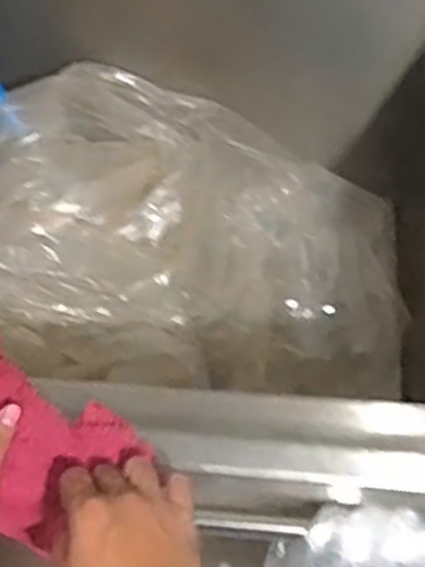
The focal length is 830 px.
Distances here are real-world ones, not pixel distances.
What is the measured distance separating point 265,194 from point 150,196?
0.753 feet

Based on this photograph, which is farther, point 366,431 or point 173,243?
point 173,243

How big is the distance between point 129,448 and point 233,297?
38.0 cm

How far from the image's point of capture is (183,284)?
34.77 inches

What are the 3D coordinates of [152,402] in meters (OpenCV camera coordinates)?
(-0.045, 0.089, 0.615)

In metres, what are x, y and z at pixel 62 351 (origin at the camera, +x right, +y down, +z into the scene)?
(-0.145, 0.066, 0.790)

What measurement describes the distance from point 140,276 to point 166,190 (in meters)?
0.090

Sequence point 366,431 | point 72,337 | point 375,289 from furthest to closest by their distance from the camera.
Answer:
point 375,289, point 72,337, point 366,431

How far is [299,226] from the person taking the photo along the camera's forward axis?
1.023 m

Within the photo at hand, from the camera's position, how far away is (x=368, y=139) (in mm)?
998

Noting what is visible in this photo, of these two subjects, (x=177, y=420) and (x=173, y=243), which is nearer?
(x=177, y=420)

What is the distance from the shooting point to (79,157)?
82.5cm

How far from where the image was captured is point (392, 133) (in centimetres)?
96.6

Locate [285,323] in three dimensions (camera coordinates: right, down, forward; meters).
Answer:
(0.081, 0.046, 0.952)

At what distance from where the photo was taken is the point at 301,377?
899mm

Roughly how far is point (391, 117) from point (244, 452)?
19.63 inches

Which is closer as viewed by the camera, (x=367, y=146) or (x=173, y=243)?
(x=173, y=243)

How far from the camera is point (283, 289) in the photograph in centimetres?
99.6

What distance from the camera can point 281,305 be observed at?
962mm

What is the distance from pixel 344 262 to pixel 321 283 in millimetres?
36

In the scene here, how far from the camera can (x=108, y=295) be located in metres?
0.803

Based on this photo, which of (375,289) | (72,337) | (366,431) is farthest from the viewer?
(375,289)
